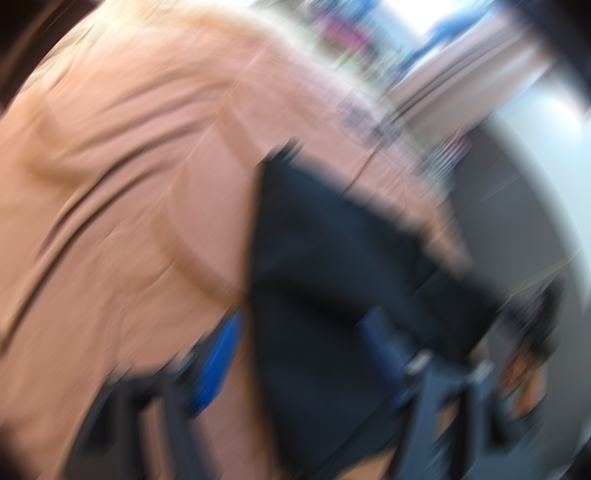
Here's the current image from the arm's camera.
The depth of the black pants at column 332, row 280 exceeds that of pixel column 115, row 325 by 6.5 cm.
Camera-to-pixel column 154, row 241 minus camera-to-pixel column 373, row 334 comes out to 4.9 cm.
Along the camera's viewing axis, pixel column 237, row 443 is 11.5 cm out.
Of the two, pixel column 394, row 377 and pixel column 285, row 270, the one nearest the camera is pixel column 394, row 377.
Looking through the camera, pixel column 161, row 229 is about 15.1 cm away.
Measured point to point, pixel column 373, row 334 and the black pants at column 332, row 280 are 7.8 cm apart.
